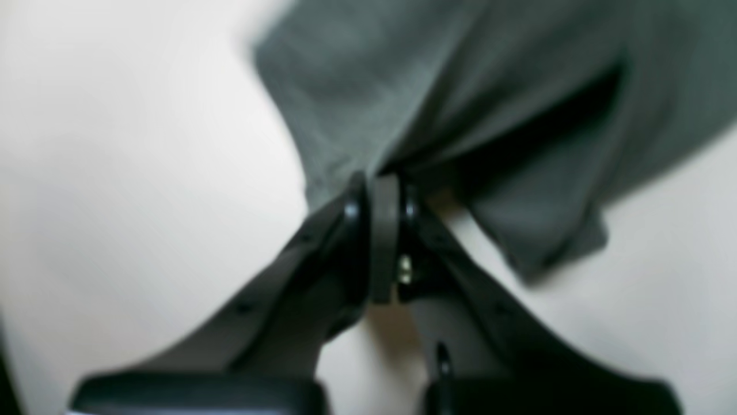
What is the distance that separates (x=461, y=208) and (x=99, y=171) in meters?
0.238

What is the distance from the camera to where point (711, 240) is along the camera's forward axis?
0.129 meters

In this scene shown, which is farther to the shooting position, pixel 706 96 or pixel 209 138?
pixel 209 138

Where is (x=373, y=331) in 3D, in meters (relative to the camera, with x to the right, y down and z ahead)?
(0.000, 0.063, 0.164)

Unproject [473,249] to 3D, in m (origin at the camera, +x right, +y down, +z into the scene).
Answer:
(0.047, 0.018, 0.148)

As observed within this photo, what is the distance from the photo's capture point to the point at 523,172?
0.136m

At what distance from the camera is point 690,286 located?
0.430 ft

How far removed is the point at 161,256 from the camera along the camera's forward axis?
19.8 centimetres

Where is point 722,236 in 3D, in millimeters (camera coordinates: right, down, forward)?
(145, 11, 128)

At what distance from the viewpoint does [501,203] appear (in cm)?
13.7

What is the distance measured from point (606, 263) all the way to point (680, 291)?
31mm

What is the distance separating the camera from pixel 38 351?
0.227 meters

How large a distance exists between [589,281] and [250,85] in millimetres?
202

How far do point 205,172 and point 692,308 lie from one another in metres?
0.254

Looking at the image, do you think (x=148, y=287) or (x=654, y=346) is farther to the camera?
(x=148, y=287)

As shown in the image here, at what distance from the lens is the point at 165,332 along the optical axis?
19.8 centimetres

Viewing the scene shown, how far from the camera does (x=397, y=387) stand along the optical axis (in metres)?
0.161

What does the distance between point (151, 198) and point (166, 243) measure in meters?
0.031

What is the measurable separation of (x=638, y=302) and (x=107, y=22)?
1.141 ft

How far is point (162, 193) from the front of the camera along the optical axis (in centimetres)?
19.8

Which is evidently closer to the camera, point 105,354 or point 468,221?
point 468,221
